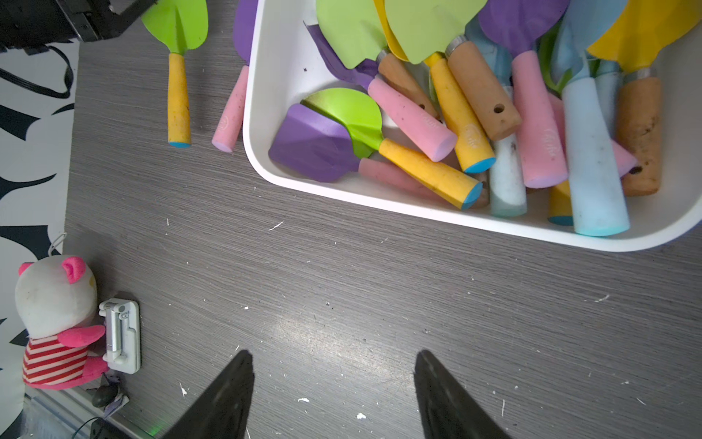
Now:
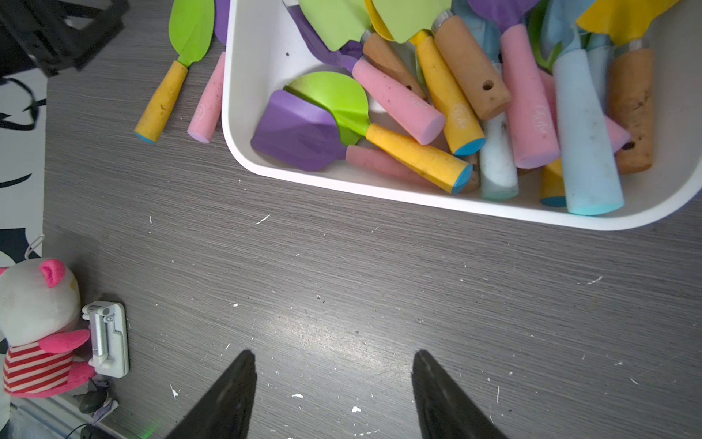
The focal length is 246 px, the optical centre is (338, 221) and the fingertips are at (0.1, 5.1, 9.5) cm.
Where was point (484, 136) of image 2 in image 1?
[494, 155]
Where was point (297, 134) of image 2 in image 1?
[313, 146]
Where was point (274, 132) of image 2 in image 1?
[290, 143]
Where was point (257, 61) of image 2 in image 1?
[277, 76]
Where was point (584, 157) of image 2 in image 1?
[592, 181]
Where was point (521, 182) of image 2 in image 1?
[530, 201]
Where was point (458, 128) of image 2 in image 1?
[469, 147]
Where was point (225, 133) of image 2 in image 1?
[245, 143]
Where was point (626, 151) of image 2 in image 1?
[633, 175]
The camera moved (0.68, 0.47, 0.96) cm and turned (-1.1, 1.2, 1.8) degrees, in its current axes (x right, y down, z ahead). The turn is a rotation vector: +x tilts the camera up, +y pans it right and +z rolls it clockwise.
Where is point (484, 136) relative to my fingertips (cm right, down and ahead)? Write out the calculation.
Same point in image 1: (494, 155)
Lens distortion: small
With the camera's turn undone = (494, 155) rotated by (1.1, -1.2, -1.8) degrees = (486, 146)
Parallax in y = 146 - 136 = 10 px
Pixels from centre = 146 - 221 = -75 px
Depth = (focal length * move down - pixels from centre * move ahead) / parallax = (246 * 0.47 - (-75) * 0.96) / 10 = (115.62 - (-72)) / 10 = 187.62 / 10 = 18.8 cm
Right of the camera: about 11.3 cm
Down from the camera: about -6.1 cm
From the fingertips = (right, down, depth) - fingertips = (11.3, -6.1, 18.8) - (0.1, 5.1, 9.5) = (11.2, -11.2, 9.3) cm
Between the fingers? no
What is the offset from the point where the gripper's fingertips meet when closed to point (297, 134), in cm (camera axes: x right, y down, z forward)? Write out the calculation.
Same point in image 1: (313, 146)
Lens distortion: small
With the camera's turn undone = (313, 146) rotated by (1.1, -1.2, -1.8) degrees = (305, 142)
Parallax in x = 305 - 297 = 8 px, too small to triangulate
Depth: about 25.9 cm
Right of the camera: about -4.2 cm
Down from the camera: about -8.6 cm
From the fingertips = (right, down, depth) - fingertips = (-4.2, -8.6, 25.9) - (0.1, 5.1, 9.5) = (-4.3, -13.7, 16.4) cm
Between the fingers? no
